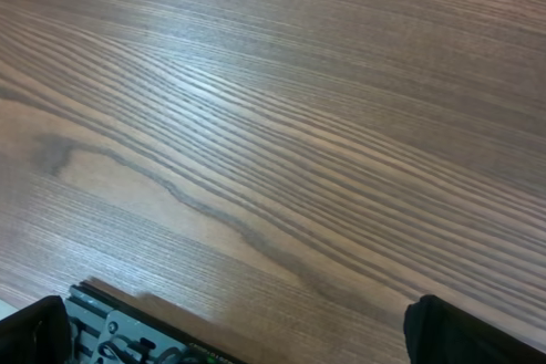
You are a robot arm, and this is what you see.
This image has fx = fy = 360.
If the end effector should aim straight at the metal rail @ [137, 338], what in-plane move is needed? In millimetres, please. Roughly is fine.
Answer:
Translate 94 mm to the left and 188 mm down.
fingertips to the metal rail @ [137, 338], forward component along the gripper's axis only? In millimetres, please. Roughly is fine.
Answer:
The metal rail @ [137, 338] is 157 mm ahead.
